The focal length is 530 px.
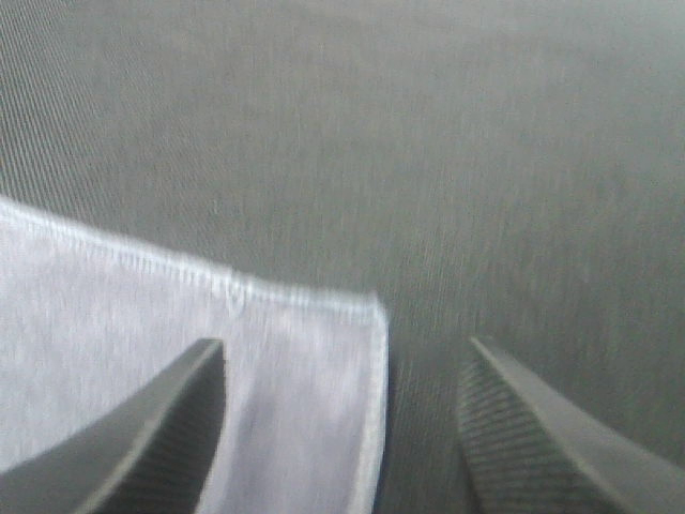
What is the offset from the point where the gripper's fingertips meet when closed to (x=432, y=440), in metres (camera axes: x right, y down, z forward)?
(0.026, 0.029, 0.039)

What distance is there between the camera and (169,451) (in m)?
0.085

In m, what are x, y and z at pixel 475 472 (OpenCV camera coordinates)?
(0.028, 0.049, 0.112)

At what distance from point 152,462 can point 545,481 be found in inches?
2.24

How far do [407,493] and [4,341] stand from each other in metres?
0.128

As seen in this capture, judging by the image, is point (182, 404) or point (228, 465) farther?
point (228, 465)

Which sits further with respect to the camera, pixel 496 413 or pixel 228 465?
pixel 228 465

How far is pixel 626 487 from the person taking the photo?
6.5 cm

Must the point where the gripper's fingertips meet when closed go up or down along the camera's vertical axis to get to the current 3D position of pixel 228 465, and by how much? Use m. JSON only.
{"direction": "down", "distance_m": 0.030}

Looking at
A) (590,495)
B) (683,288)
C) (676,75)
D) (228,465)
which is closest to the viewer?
(590,495)

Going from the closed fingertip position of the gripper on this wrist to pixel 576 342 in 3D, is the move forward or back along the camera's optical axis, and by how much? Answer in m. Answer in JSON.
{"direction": "forward", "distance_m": 0.074}

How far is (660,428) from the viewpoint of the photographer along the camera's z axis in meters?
0.173

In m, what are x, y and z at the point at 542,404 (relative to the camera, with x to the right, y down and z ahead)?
(0.033, 0.027, 0.089)

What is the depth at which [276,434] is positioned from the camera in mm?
154

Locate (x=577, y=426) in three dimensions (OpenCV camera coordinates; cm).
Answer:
(3.6, 2.8, 8.2)

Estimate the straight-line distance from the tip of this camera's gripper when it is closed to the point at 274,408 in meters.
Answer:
0.048

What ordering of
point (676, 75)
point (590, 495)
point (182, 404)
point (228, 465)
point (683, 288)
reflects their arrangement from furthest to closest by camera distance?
1. point (676, 75)
2. point (683, 288)
3. point (228, 465)
4. point (182, 404)
5. point (590, 495)

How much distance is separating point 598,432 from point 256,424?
101 millimetres

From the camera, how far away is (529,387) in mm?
94

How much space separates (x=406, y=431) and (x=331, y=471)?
26 mm

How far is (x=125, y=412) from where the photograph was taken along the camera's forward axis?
86 millimetres

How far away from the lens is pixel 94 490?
6.3cm

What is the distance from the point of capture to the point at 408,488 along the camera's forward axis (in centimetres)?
14.9

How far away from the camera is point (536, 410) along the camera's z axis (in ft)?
0.282

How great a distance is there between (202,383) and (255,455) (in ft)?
0.194

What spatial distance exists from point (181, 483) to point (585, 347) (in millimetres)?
153

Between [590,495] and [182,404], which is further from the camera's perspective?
[182,404]
